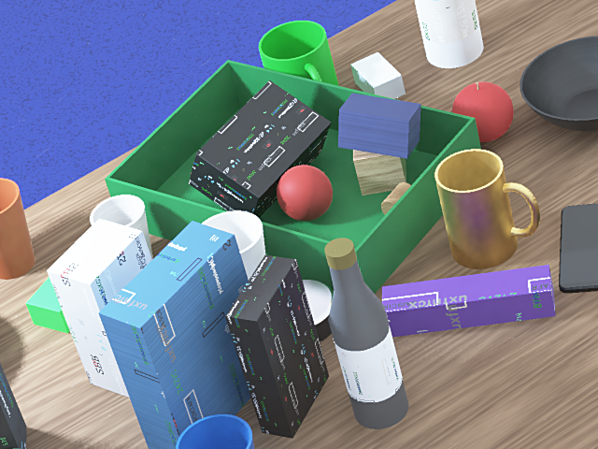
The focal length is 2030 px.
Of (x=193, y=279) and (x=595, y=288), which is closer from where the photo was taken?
(x=193, y=279)

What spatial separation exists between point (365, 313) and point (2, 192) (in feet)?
2.025

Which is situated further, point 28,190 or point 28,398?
point 28,190

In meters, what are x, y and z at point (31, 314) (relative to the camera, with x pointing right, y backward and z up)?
(-0.319, -2.417, -0.107)

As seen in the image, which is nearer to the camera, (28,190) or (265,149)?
(265,149)

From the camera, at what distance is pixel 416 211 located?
7.783ft

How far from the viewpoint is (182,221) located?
245.5 centimetres

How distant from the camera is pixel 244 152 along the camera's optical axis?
2.456 metres

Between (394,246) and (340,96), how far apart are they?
27.7 cm

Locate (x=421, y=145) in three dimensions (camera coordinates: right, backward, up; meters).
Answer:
(0.152, -2.516, 0.098)

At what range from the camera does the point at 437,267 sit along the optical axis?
235.3cm

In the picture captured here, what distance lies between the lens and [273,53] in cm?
266.5

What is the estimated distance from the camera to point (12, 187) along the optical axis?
2482 mm

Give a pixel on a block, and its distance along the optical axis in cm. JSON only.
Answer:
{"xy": [379, 125], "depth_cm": 241.7}

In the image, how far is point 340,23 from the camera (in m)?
4.075

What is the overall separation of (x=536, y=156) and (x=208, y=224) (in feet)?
1.373

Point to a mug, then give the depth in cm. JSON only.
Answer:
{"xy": [480, 209], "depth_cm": 227.8}

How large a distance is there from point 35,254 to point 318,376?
485mm

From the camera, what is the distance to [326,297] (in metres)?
2.298
